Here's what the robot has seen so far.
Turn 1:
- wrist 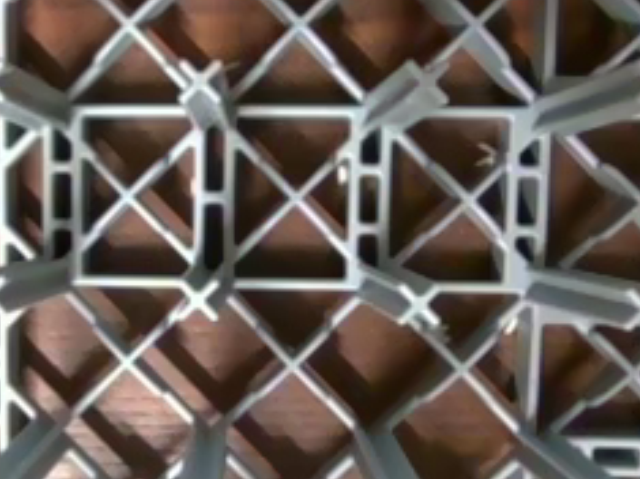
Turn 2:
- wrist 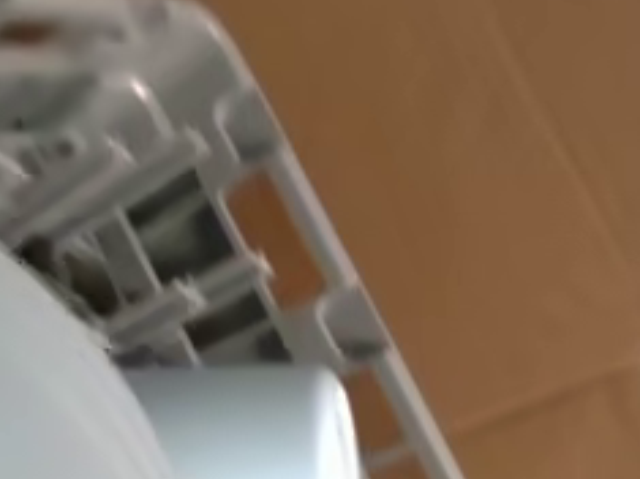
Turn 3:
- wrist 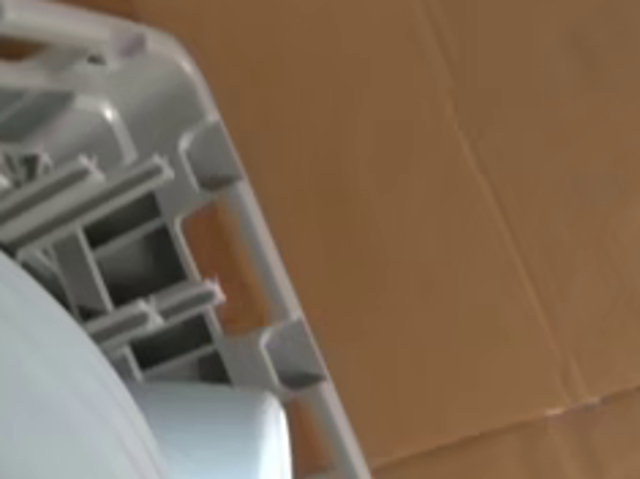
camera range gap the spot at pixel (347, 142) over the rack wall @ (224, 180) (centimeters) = 16.9
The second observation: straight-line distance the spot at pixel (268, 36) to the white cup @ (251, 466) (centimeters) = 36.4
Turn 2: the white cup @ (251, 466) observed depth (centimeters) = 26.7
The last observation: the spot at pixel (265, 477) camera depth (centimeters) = 28.4
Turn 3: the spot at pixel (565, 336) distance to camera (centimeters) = 53.9
